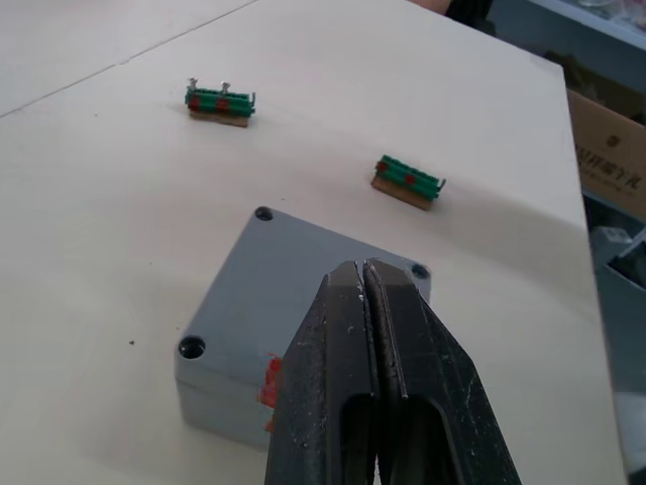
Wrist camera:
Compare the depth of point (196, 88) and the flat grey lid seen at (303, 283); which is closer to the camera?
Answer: The flat grey lid seen at (303, 283)
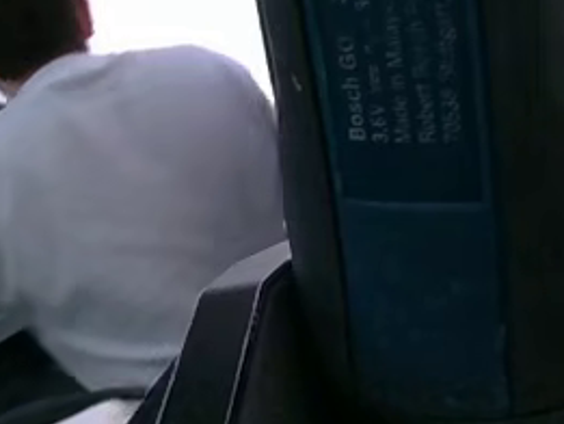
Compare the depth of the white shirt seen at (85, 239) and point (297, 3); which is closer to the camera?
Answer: Point (297, 3)
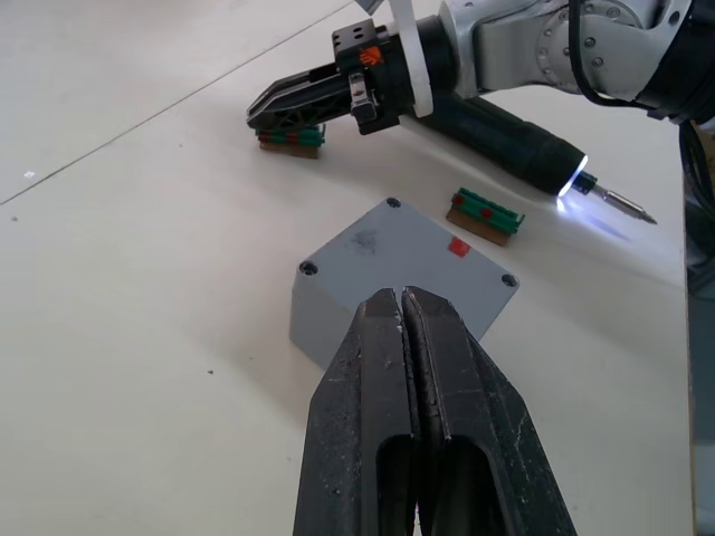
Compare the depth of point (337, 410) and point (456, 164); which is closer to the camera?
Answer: Point (337, 410)
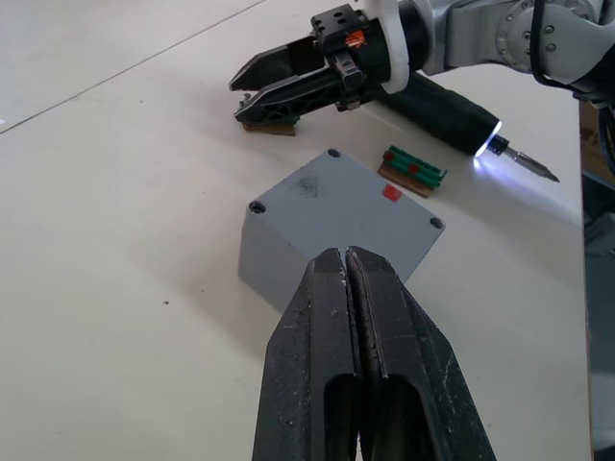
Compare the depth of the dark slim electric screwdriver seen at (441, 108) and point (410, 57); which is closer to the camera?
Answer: Point (410, 57)
